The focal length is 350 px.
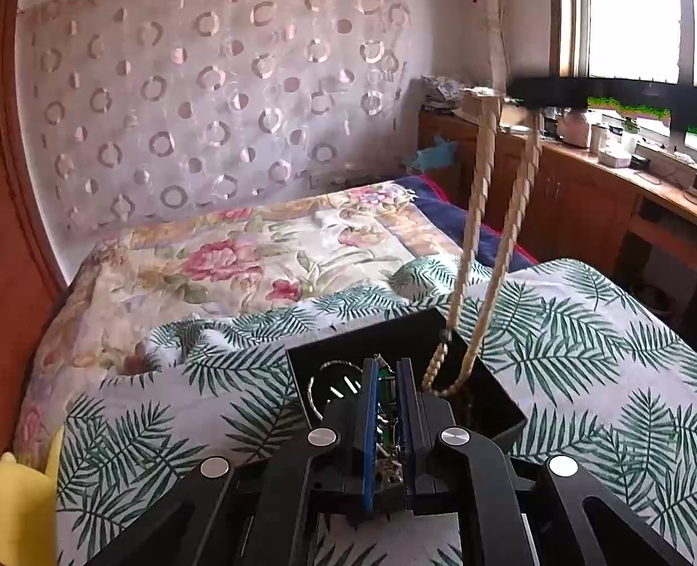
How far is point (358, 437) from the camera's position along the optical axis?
0.079 m

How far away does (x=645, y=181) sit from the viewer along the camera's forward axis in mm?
930

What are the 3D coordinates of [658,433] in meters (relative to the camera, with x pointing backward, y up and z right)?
(-0.195, -0.140, 0.275)

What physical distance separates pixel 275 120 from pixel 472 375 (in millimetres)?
1928

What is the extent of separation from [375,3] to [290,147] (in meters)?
1.041

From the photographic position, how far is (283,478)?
6.4 centimetres

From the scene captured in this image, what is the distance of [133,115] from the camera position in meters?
1.465

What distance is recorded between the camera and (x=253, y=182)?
6.433 ft

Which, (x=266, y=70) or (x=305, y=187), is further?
(x=305, y=187)

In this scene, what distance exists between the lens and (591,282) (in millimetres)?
382

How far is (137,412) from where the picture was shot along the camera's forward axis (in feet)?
0.886

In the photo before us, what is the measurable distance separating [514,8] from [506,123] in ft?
2.912

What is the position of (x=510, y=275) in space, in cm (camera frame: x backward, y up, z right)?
(-40.5, 0.9, 20.4)

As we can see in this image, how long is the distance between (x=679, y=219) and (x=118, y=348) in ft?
5.771

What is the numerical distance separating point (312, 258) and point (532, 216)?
109.1 cm

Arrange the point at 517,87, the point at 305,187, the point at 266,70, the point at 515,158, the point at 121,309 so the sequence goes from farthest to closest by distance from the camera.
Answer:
the point at 305,187 > the point at 266,70 > the point at 515,158 > the point at 121,309 > the point at 517,87

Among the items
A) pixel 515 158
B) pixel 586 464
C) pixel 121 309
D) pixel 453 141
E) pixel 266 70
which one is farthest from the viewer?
pixel 453 141

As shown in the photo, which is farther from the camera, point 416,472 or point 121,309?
point 121,309

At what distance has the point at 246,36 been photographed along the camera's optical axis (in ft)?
4.839

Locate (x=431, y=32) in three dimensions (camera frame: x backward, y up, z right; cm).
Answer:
(-176.5, 162.2, 48.3)

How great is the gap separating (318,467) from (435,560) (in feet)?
0.577

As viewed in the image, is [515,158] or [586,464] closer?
[586,464]

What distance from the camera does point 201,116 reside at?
1.633 metres
